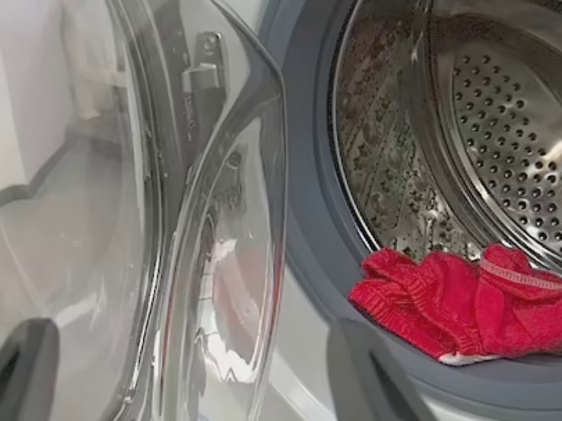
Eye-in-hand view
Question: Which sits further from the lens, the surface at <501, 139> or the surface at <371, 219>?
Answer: surface at <501, 139>

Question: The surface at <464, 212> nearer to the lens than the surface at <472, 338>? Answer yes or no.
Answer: No

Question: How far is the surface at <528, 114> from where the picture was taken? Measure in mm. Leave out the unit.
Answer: 758

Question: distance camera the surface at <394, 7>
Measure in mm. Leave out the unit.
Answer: 683

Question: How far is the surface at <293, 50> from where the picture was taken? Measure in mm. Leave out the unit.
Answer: 473

